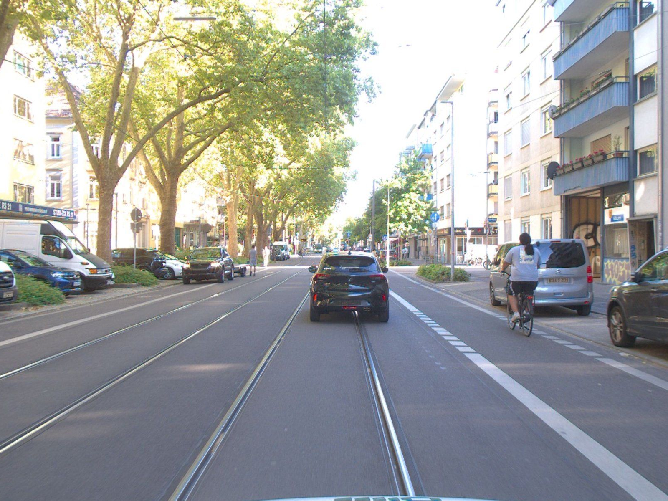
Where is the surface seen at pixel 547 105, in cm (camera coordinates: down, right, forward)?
(-735, 1135, 3549)

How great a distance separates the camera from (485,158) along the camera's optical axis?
64.0 m

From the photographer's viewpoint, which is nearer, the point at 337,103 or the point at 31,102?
the point at 337,103

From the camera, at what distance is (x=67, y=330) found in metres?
13.4

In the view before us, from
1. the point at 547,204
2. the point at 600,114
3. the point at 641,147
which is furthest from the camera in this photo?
the point at 547,204

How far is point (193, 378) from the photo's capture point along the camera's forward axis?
8128 millimetres

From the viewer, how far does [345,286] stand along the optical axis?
44.8 feet

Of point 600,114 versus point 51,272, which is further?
point 600,114

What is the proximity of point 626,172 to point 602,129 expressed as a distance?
5556 mm

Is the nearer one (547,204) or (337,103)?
(337,103)

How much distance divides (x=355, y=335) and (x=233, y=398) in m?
5.32

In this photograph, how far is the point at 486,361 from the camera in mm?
9469

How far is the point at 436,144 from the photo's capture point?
7345 cm

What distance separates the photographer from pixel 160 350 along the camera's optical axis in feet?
34.2

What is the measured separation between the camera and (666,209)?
22.1m

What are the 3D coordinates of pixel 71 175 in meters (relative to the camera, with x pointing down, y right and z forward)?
(-6.43, -23.62, 61.29)

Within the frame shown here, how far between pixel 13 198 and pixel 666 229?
1534 inches

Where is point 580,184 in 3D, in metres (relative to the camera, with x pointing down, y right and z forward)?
(-2.73, 10.70, 29.00)

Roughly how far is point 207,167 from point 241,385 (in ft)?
171

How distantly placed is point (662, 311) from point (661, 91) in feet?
49.0

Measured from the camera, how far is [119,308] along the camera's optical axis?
62.2 feet

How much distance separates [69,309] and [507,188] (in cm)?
3139

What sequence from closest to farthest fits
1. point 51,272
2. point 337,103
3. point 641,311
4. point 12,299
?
point 641,311 → point 12,299 → point 51,272 → point 337,103
